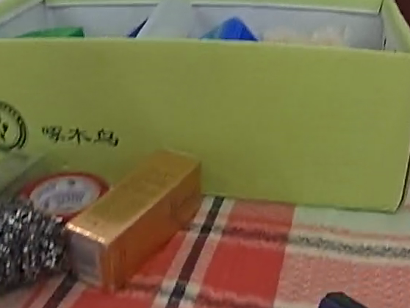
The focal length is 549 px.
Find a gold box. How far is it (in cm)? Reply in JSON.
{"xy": [136, 217], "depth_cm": 23.7}
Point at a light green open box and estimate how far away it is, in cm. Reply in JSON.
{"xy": [176, 120], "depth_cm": 28.0}
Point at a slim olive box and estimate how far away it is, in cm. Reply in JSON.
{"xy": [0, 175], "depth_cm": 29.0}
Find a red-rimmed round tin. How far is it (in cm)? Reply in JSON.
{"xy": [62, 195], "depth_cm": 27.8}
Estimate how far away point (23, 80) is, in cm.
29.7
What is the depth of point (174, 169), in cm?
27.0
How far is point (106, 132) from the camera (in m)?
0.30
